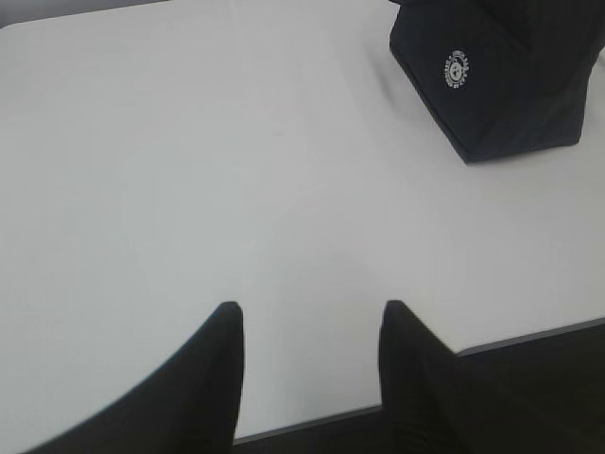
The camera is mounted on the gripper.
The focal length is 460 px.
Left of the end effector or right of it, where's the bag at x=498, y=70? Answer: Right, no doubt.
Where does the small white logo at x=457, y=65 sit laterally compared with the fingertips? Answer: Estimate: 13.8 cm right.
Along the approach axis only, how far from the fingertips to the bag at x=498, y=70? Answer: Looks like 30.6 cm.
